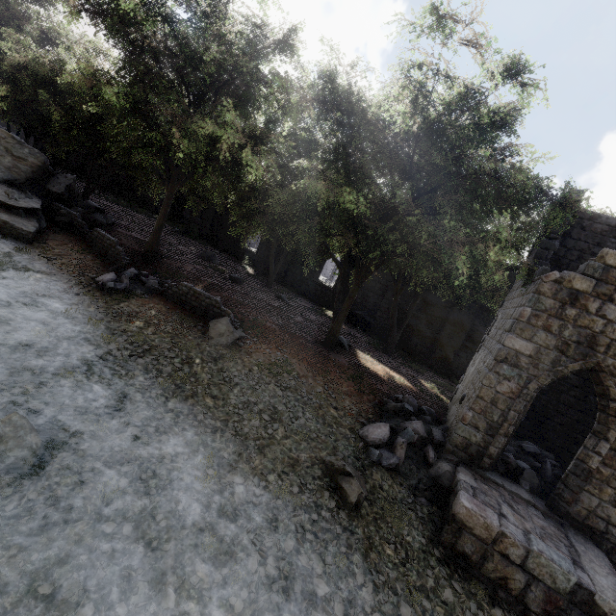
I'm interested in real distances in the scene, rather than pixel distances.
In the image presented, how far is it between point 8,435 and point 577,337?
1265 centimetres

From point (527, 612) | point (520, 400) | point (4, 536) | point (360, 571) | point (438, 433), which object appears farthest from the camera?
point (438, 433)

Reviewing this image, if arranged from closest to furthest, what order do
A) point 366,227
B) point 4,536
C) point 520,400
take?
point 4,536
point 520,400
point 366,227

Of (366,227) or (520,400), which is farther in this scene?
(366,227)

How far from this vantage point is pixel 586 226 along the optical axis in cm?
1237

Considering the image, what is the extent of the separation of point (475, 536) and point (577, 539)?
2904mm

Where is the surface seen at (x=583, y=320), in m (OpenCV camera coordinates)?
(7.16, 0.31, 8.00)

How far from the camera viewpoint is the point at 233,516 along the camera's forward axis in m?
6.05

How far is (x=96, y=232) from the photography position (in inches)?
551

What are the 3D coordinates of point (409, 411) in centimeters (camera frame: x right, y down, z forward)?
(356, 362, 1079)

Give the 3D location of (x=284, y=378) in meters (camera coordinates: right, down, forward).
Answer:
(-0.81, 2.42, 10.53)

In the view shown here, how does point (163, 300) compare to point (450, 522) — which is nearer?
point (450, 522)

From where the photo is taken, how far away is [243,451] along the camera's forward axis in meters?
7.45

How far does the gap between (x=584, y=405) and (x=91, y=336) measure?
1788cm

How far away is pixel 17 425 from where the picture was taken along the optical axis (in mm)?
5484

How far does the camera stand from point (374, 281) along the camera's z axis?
79.2 feet

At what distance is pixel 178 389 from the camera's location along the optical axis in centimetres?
844

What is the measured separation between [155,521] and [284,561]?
8.02ft

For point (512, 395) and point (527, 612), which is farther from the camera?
point (512, 395)

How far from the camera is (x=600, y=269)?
7809 mm

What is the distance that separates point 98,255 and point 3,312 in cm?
561

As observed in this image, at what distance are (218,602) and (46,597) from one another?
7.71 ft

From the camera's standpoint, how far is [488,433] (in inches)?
348
